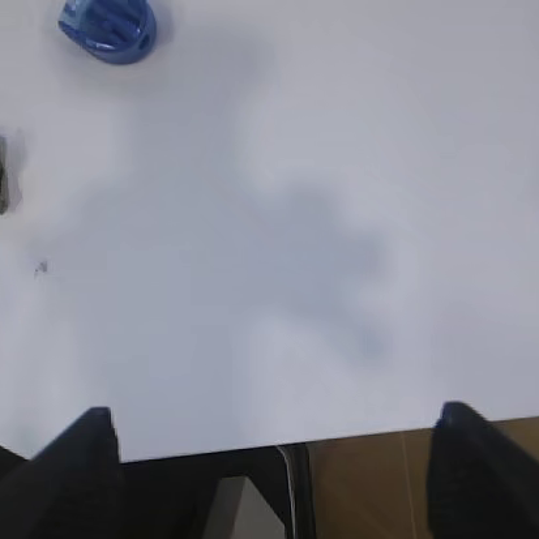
<question>What's the along-axis gap between the gripper tips and the blue pencil sharpener located at <115, 31> (metres)?</question>
<answer>0.216m</answer>
<question>Sideways move to line up with the blue pencil sharpener located at <115, 31>, please. Measure in metres.</question>
<answer>left: 0.066m</answer>
